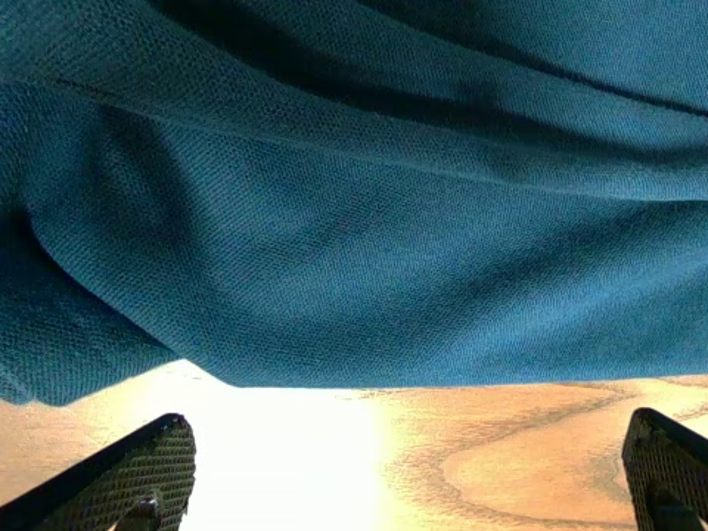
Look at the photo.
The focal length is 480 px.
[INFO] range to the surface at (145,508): 3.4 in
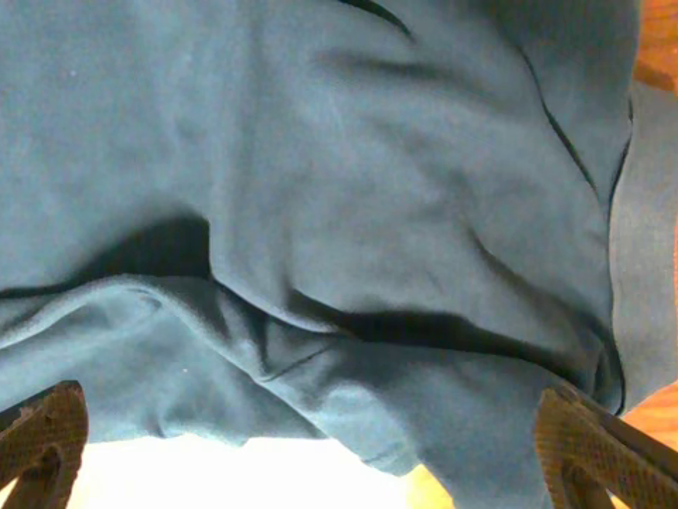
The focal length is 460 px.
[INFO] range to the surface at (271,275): 10.2 in
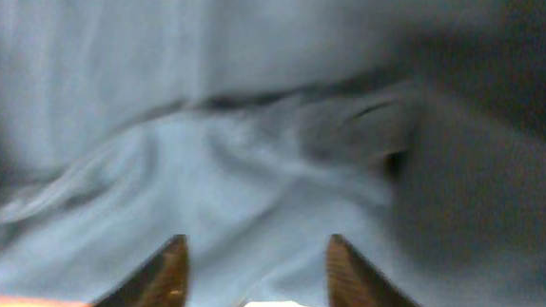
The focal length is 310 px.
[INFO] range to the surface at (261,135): 7.6 in
